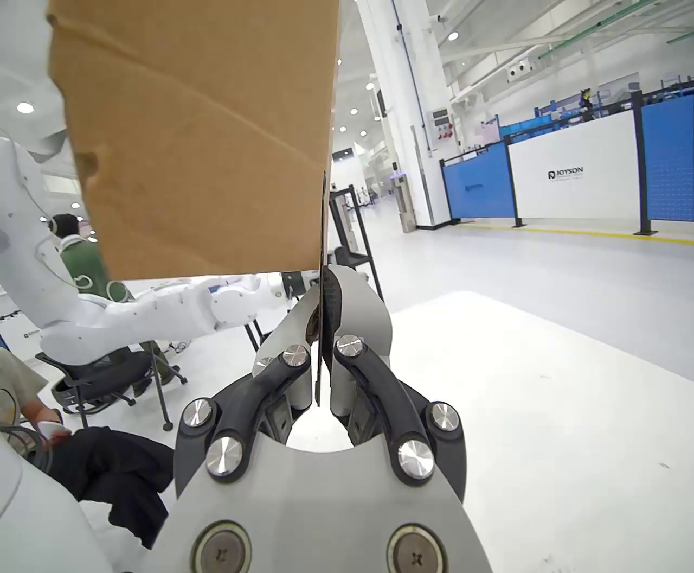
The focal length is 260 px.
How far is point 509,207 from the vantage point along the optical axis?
10.950 ft

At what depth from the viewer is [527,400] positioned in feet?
1.164

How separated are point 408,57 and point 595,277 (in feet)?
10.032

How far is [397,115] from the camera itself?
10.649ft

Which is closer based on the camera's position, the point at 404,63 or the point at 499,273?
the point at 499,273

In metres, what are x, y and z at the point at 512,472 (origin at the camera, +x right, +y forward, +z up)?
(0.217, 0.279, -0.222)

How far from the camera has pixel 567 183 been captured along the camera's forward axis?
2579 mm

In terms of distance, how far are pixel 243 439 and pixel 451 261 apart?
10.569 ft

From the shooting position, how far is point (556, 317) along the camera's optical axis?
1.526m

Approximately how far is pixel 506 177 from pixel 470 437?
3884 millimetres

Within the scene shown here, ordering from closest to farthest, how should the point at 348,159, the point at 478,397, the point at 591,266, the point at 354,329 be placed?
the point at 354,329 → the point at 478,397 → the point at 591,266 → the point at 348,159

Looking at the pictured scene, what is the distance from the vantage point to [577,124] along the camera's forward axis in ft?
7.424

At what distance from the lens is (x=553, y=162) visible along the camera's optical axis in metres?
2.646

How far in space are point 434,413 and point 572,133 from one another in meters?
3.671

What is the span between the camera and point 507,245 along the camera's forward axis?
284.7cm

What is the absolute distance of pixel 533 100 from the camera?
388.1 centimetres

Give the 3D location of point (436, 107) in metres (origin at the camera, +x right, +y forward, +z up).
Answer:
(1.374, 3.106, 2.169)

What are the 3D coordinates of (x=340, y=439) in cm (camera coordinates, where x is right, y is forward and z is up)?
(2.1, 40.9, -25.2)

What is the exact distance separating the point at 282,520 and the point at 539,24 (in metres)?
6.088

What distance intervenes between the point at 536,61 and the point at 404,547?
609.1cm

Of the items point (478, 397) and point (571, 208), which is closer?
point (478, 397)

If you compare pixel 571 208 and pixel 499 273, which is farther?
pixel 571 208

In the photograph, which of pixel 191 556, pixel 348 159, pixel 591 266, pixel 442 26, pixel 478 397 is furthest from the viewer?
pixel 348 159
